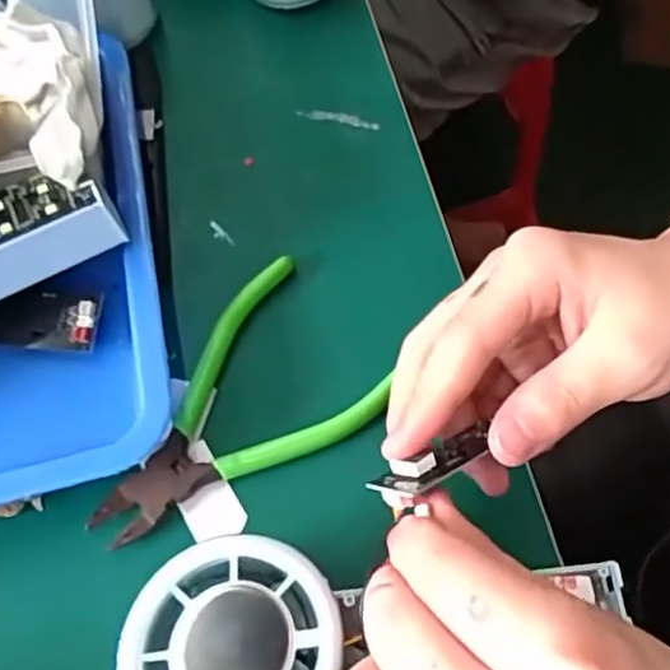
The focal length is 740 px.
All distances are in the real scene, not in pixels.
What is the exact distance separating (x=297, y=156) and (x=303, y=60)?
66 mm

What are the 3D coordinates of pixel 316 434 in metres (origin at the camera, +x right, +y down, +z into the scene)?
(-0.006, 0.037, 0.291)

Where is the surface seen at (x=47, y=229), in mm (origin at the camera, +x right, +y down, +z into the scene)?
(-100, -39, 274)

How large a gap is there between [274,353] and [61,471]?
94 mm

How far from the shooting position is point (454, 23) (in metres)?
0.613

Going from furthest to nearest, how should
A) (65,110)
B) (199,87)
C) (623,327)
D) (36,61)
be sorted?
(199,87), (36,61), (65,110), (623,327)

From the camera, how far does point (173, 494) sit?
0.927 ft

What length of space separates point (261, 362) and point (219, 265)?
0.159 ft

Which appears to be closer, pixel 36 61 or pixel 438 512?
pixel 438 512

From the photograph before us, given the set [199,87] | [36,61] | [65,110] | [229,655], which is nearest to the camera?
[229,655]

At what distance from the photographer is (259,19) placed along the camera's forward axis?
1.300ft

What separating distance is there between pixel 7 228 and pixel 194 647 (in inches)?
6.13

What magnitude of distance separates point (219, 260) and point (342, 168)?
7.4 centimetres

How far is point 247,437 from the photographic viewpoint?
0.307m

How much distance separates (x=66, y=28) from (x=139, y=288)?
0.403 feet

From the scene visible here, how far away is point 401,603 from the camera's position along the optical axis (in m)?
0.194

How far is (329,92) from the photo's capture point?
0.373 meters

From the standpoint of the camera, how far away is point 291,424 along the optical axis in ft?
1.030

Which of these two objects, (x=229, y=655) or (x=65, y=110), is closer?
(x=229, y=655)

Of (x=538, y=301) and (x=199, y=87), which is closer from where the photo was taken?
(x=538, y=301)

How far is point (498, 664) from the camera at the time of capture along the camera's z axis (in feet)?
0.556

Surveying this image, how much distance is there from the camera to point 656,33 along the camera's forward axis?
3.942 ft

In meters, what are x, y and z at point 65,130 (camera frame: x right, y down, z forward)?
(-0.092, -0.072, 0.264)
